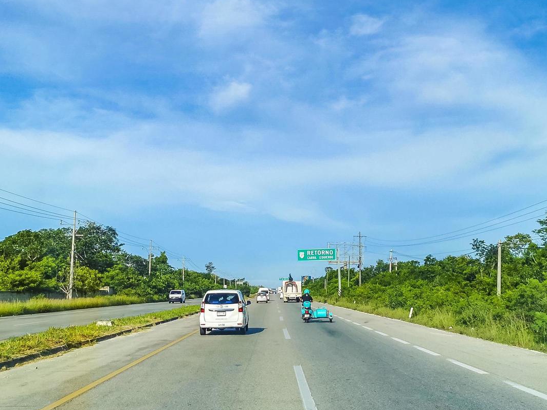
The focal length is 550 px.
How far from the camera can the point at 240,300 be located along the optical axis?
2270cm

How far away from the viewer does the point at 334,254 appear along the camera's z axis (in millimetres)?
73067

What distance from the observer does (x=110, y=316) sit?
119 feet

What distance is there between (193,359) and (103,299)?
5490cm

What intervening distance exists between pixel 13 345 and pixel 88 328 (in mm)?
6644

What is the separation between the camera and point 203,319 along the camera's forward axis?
21.8 metres

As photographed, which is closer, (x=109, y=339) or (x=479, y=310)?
(x=109, y=339)

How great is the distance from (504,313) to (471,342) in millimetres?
5458

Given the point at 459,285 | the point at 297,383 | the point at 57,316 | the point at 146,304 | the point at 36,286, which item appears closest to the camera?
the point at 297,383

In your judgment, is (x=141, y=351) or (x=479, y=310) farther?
(x=479, y=310)

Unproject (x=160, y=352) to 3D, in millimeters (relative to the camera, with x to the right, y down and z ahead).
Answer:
(-3206, 4182, 15666)

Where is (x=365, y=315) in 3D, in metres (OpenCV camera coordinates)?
(6.91, 8.24, 41.13)

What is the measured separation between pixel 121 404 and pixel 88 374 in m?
3.50

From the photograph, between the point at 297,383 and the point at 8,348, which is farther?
the point at 8,348

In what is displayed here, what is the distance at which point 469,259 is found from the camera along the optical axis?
6960 centimetres

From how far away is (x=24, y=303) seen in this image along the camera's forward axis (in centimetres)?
4487

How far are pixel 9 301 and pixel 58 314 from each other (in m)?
8.73

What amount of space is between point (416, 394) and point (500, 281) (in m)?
29.7

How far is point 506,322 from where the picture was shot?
21.9 metres

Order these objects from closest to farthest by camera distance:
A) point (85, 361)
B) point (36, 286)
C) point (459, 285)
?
point (85, 361) < point (459, 285) < point (36, 286)

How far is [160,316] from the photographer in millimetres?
33179

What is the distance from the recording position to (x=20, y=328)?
1004 inches

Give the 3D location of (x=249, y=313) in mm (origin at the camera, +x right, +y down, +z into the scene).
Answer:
(-1961, 8700, 44259)
